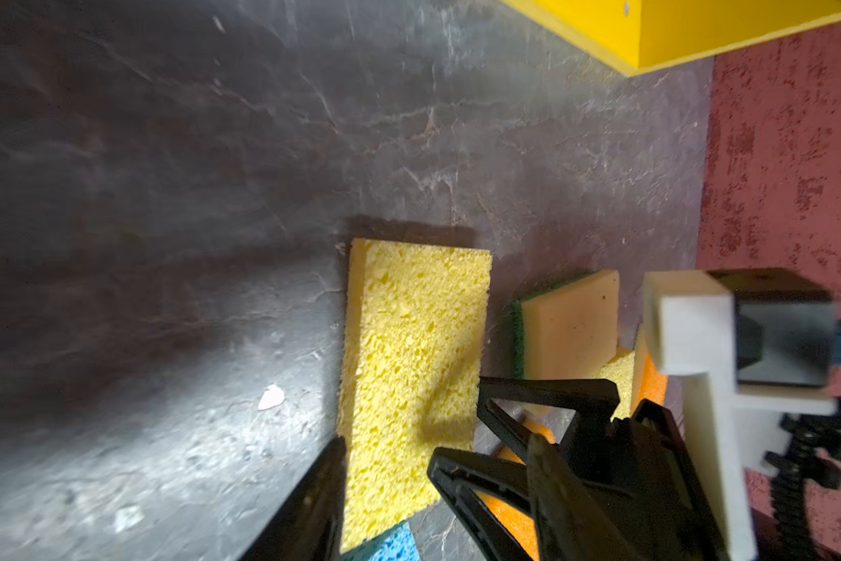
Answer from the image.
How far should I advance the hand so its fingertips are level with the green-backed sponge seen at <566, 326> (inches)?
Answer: 5.0 in
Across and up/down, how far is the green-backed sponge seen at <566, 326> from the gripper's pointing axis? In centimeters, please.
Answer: 9.0 cm to the right and 5.6 cm down
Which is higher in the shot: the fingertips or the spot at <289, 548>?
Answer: the fingertips
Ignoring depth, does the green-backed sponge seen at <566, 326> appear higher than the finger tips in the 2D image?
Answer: yes
